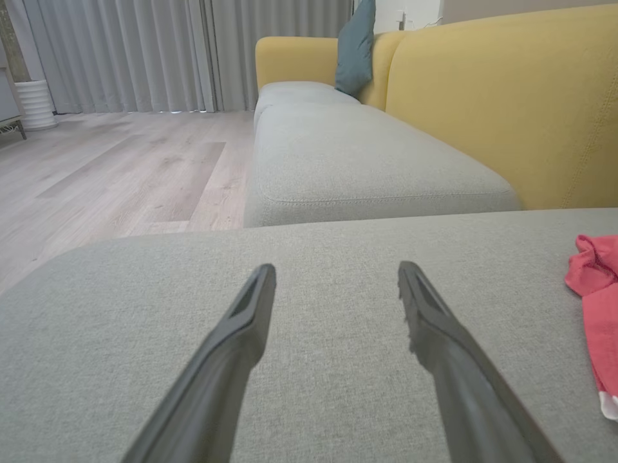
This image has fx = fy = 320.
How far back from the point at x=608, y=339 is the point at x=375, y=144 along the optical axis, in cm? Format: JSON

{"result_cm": 56.4}

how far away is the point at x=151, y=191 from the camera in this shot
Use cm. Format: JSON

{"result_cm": 149.9}

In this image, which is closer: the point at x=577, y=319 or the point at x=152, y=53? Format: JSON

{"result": "point at x=577, y=319"}

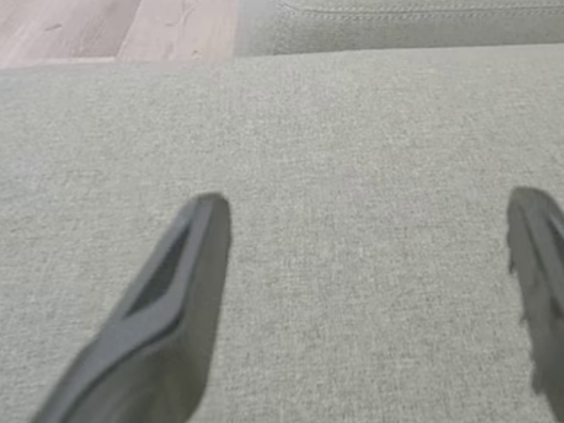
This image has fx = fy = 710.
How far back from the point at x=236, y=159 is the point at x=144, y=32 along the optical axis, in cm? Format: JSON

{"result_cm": 103.6}

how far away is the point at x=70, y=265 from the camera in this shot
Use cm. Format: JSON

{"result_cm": 30.3}

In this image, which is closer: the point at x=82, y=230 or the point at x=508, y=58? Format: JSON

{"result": "point at x=82, y=230"}

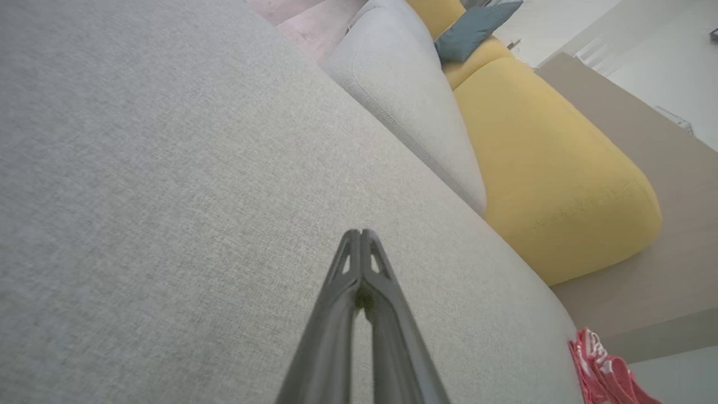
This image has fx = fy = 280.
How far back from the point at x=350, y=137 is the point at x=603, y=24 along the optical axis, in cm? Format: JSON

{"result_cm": 109.5}

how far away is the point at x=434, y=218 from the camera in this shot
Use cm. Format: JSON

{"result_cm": 35.6}

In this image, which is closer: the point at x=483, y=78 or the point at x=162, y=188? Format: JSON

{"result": "point at x=162, y=188"}

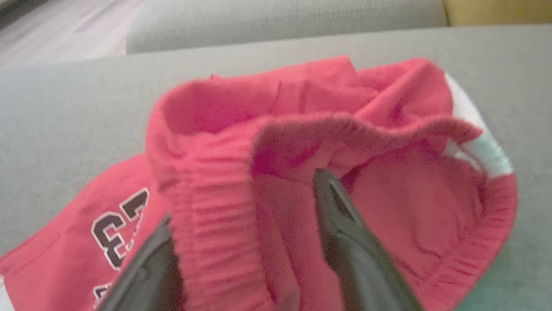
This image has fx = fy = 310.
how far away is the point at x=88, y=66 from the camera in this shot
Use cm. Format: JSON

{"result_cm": 37.0}

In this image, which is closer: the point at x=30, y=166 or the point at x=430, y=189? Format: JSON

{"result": "point at x=430, y=189"}

